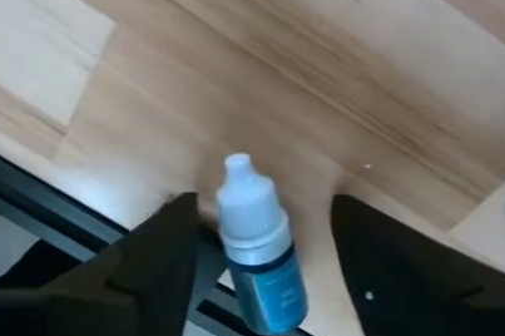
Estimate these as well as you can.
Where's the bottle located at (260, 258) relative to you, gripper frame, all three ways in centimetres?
Left by 0.4cm / down by 0.2cm / back by 1.9cm.
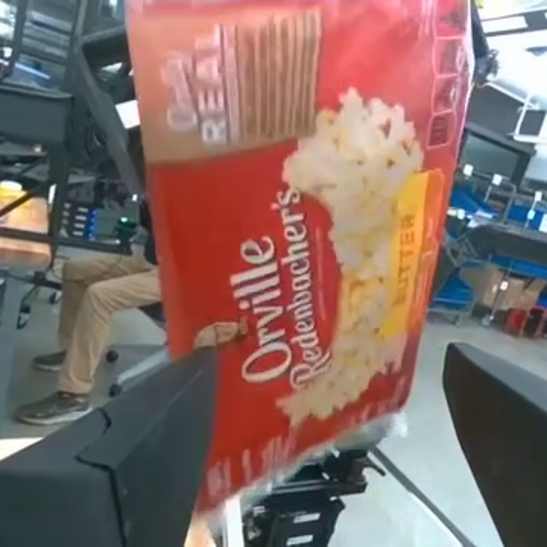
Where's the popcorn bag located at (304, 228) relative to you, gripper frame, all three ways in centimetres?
Left by 0.7cm / up by 2.6cm / forward by 1.9cm.
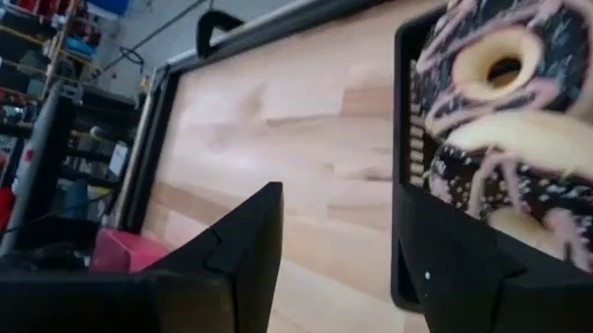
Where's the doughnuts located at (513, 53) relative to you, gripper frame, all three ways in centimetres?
Right by 7.7cm / up by 3.3cm / forward by 6.3cm.
